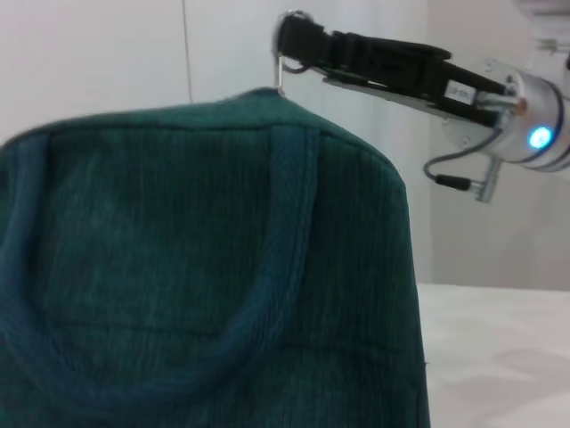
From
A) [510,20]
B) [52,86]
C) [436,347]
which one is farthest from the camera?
[510,20]

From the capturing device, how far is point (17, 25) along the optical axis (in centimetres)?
44.0

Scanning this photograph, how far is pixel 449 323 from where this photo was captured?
2.062 ft

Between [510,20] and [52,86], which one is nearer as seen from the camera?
[52,86]

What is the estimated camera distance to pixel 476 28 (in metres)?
1.377

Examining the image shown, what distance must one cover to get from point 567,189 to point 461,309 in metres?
0.834

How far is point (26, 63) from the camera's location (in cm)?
44.8

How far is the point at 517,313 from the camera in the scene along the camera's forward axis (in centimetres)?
65.2

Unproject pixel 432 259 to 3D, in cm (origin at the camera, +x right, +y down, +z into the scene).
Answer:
(42.7, 11.8, 151.7)

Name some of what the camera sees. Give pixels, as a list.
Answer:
- bag [206, 285]

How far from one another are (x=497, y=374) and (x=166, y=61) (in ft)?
1.479

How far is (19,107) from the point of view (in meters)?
0.444

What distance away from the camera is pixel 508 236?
4.643 feet

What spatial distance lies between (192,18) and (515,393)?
1.646 feet

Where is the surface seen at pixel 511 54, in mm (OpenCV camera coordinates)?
(572, -398, 1348)

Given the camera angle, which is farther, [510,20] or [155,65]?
[510,20]

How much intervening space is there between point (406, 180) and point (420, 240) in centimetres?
19.8

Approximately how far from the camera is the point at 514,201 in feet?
4.578
